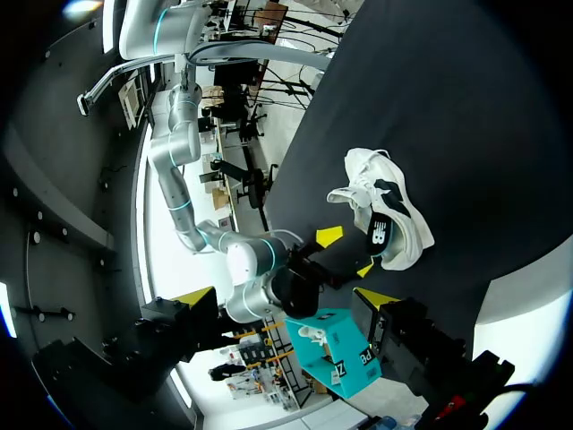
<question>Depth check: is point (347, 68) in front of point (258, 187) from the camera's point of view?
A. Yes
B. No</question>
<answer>A</answer>
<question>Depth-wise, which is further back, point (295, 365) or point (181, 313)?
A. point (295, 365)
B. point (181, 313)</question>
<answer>A</answer>
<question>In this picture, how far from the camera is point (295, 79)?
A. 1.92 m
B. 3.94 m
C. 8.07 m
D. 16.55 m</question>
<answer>A</answer>
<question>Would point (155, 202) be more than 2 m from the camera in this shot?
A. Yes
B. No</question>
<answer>A</answer>
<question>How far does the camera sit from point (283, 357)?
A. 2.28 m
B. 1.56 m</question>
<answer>A</answer>
